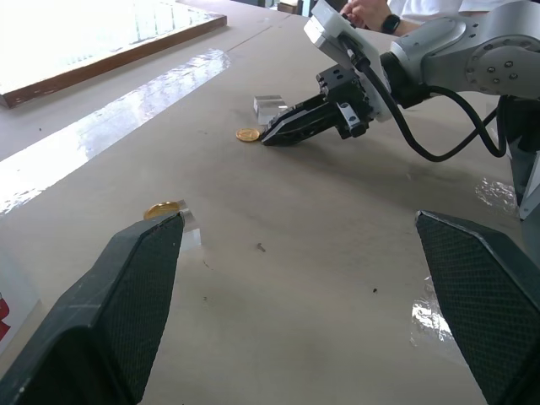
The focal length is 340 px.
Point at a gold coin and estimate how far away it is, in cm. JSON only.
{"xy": [248, 134], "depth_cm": 32.7}
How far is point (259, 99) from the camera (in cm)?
35.6
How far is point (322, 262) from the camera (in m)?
0.221
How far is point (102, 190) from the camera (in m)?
0.255
